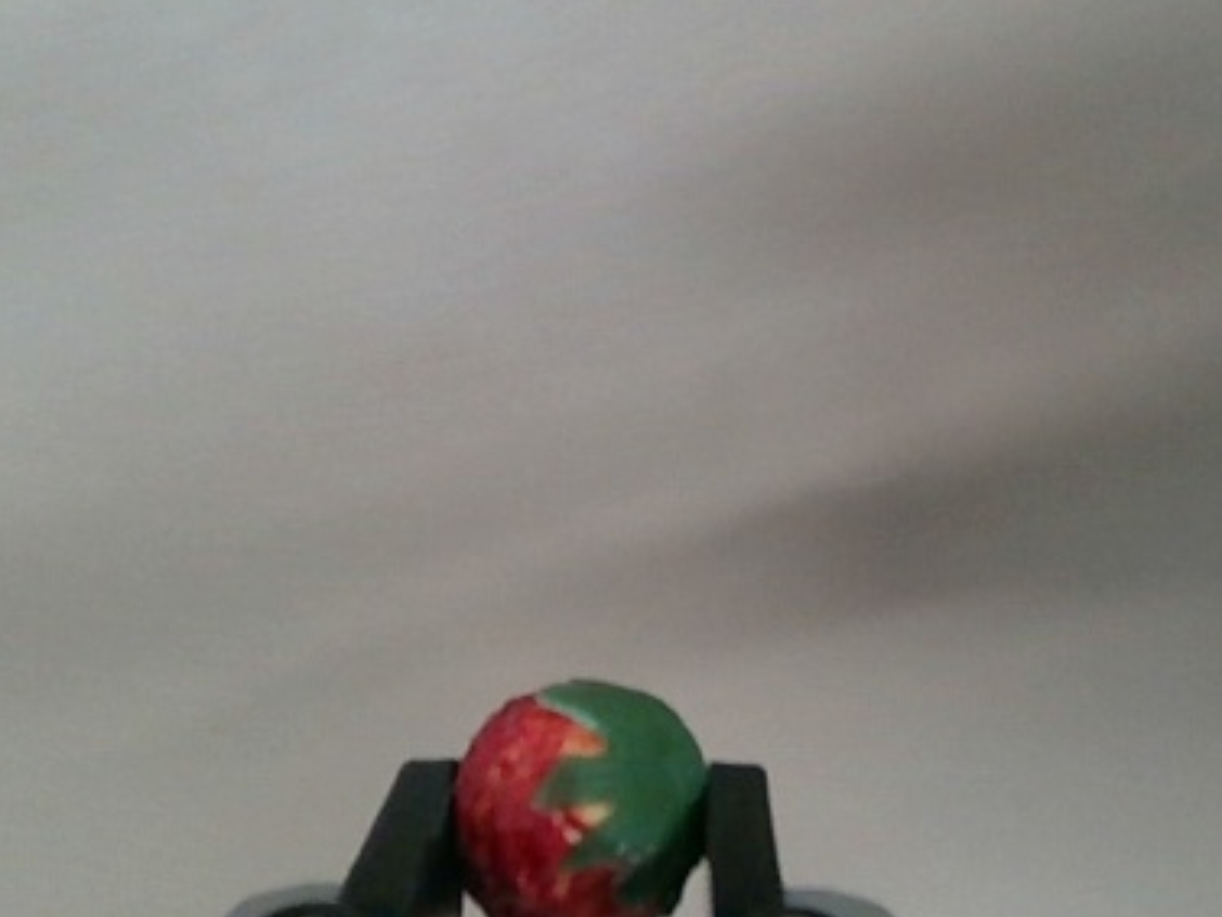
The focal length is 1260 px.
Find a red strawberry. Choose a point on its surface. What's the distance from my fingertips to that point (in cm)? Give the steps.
Where the fingertips would meet: pixel (588, 837), depth ≈ 16.4 cm
Red strawberry: pixel (580, 788), depth ≈ 14.2 cm
Forward = object depth − fingertip depth = 14.2 − 16.4 = -2.2 cm
Right of the fingertips ≈ 0.1 cm
Down from the fingertips ≈ -1.4 cm
Total distance = √(forward² + right² + down²) = √((-2.2)² + 0.1² + (-1.4)²) = 2.6 cm
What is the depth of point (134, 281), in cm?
25.7
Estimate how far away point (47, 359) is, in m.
0.264
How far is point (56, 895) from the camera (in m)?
0.307
